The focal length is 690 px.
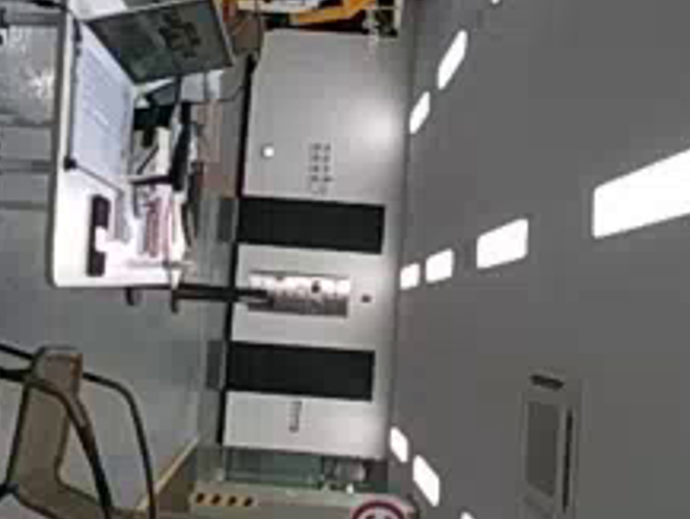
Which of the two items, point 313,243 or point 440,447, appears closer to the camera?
point 440,447

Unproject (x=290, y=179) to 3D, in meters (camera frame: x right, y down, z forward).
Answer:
(-0.743, -1.062, 9.262)

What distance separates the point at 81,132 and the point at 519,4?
5.174m

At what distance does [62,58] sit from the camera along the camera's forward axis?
110.9cm

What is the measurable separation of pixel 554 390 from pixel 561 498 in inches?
24.53

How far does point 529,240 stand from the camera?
4991 mm

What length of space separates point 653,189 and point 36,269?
2.904m

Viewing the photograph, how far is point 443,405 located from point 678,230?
4.334 meters

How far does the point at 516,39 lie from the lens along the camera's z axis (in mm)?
5708

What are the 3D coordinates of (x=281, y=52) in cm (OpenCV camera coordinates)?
(-86.6, -275.4, 921.7)

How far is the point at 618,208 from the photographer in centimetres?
359.5

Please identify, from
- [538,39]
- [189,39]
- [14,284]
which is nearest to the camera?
[189,39]

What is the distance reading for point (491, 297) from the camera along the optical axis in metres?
5.742

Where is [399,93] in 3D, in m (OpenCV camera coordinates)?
(0.700, -2.209, 9.355)

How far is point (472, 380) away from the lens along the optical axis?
6084 millimetres

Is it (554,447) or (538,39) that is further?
(538,39)

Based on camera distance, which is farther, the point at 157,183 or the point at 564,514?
the point at 564,514

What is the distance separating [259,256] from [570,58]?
5728mm

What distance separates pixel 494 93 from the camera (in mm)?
6203

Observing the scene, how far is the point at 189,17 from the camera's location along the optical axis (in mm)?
1222

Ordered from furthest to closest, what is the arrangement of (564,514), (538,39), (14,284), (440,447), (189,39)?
(440,447)
(538,39)
(564,514)
(14,284)
(189,39)

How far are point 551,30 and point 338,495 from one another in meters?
5.622

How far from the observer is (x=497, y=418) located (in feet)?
17.461
